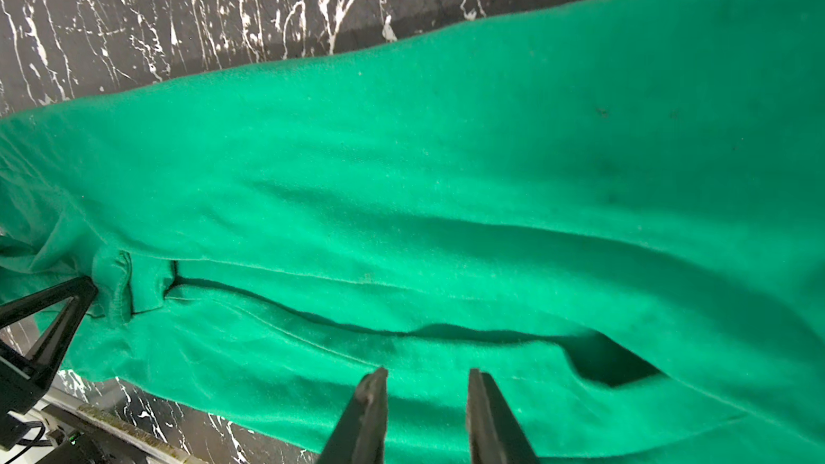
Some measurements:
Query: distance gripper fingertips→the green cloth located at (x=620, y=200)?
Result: About 87 millimetres
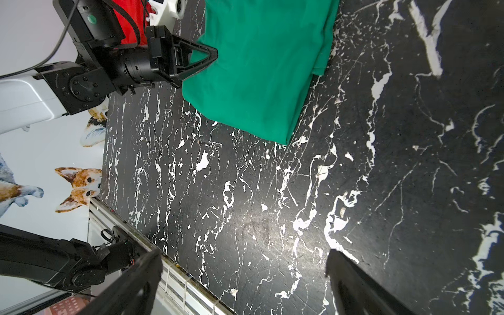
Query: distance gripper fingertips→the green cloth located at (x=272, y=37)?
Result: About 273 millimetres
